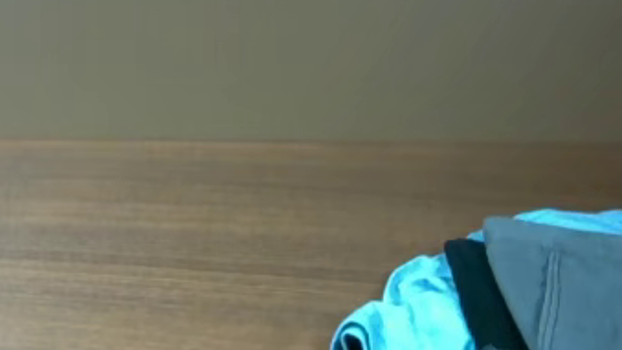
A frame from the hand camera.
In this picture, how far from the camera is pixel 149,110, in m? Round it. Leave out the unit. 0.62
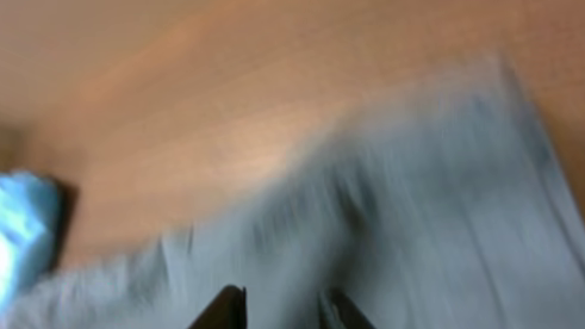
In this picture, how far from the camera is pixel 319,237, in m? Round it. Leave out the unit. 0.21
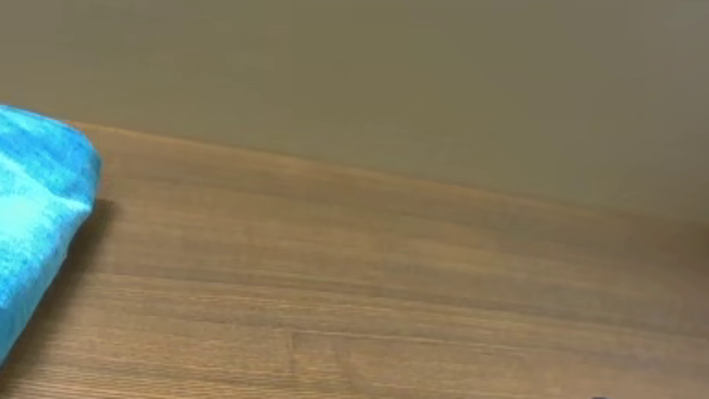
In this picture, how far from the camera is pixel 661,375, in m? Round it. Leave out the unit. 0.46
